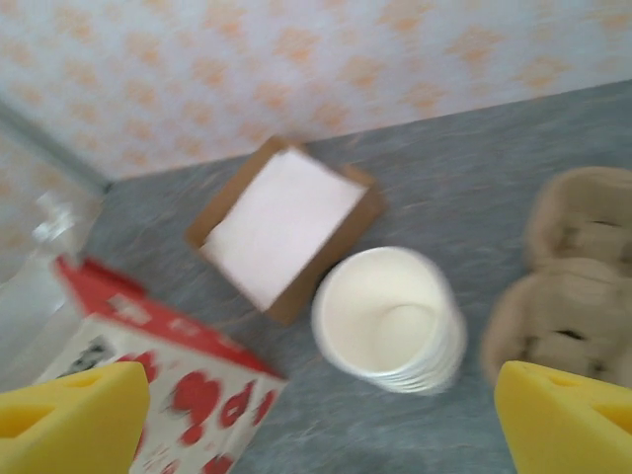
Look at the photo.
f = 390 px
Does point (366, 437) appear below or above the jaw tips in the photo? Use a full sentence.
In the photo, point (366, 437) is below the jaw tips.

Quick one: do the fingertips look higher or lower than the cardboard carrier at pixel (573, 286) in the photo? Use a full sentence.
In the photo, the fingertips appear lower than the cardboard carrier at pixel (573, 286).

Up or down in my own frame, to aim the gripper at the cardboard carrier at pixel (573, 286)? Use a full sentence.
In gripper coordinates, the vertical direction toward the cardboard carrier at pixel (573, 286) is down.

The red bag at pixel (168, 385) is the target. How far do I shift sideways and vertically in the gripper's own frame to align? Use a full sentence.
In gripper coordinates, pointing the fingers straight at the red bag at pixel (168, 385) calls for a shift of 12.2 centimeters left and 17.2 centimeters down.

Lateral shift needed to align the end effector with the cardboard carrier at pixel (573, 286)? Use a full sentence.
The lateral shift required before the jaws line up with the cardboard carrier at pixel (573, 286) is 19.3 centimeters right.

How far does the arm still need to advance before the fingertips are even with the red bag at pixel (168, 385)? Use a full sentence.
Moving straight along its axis, the tool tip reaches the level of the red bag at pixel (168, 385) after 15.5 centimeters.

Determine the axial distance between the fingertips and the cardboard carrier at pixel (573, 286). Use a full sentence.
Ignoring sideways offset, the cardboard carrier at pixel (573, 286) is ahead of the fingertips along the gripper's axis by 17.6 centimeters.

